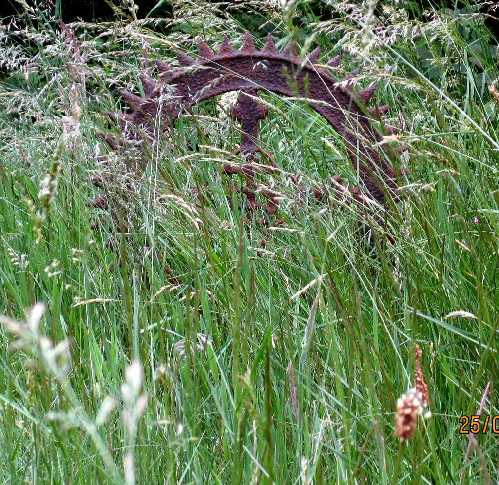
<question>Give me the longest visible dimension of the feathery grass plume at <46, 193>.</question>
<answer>3.9 in</answer>
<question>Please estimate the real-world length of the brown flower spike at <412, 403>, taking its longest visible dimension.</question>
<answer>3.1 in</answer>
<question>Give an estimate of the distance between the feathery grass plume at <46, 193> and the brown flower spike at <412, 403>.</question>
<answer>15.0 in</answer>
